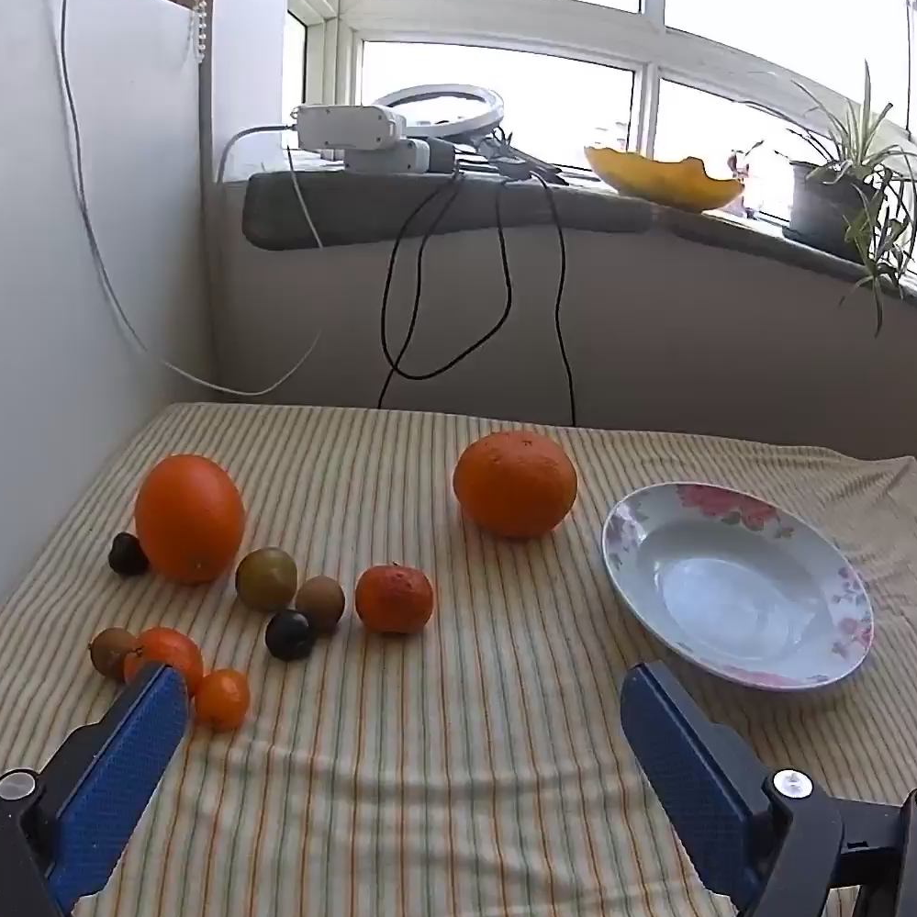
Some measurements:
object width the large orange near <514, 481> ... 74 mm
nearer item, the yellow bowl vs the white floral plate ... the white floral plate
